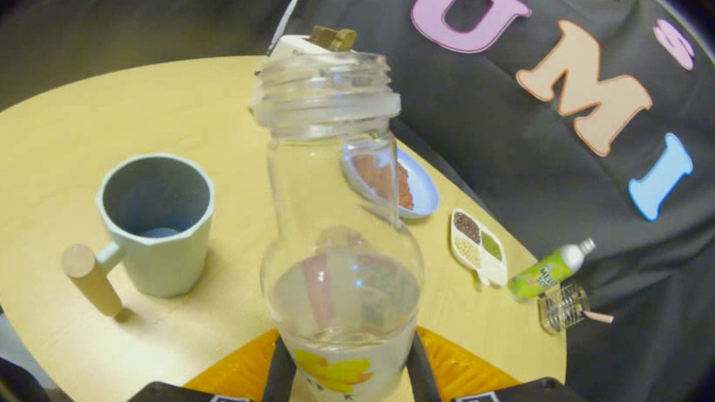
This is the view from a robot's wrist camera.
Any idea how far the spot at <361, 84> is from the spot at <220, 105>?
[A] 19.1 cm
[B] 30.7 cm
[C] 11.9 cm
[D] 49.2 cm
D
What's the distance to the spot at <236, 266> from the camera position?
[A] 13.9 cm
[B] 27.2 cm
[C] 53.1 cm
B
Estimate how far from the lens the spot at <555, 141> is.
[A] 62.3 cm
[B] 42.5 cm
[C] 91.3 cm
A
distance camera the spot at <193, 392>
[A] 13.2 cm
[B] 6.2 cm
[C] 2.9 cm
B
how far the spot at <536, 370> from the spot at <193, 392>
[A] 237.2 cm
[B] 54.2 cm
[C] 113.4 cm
B
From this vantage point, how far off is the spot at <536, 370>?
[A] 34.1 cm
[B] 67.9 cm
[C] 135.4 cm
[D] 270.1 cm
A
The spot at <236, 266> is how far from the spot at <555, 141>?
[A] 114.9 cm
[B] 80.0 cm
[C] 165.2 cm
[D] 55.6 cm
B
